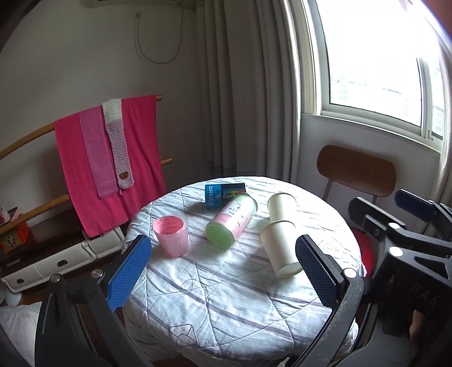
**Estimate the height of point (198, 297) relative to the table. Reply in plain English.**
It's 0.0 inches up.

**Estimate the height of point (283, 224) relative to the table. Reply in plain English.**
It's 2.6 inches up.

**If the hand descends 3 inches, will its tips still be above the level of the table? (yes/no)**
yes

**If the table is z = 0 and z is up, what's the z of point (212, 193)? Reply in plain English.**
Its height is 2.0 inches.

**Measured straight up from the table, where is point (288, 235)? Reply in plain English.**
It's 2.4 inches up.

